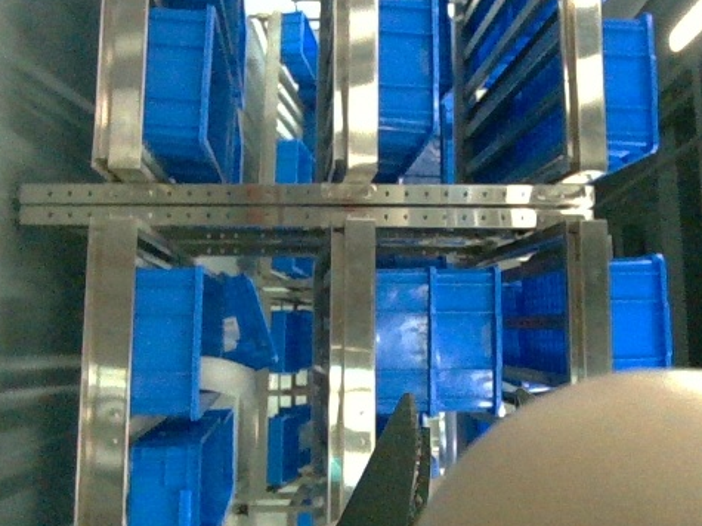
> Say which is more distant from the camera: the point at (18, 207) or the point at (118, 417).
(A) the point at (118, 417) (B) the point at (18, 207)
B
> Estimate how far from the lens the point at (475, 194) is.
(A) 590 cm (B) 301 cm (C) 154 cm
C
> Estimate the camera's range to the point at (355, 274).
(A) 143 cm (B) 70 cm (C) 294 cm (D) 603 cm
A
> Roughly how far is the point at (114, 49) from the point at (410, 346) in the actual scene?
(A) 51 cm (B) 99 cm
B
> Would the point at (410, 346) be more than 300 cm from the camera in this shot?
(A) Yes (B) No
B
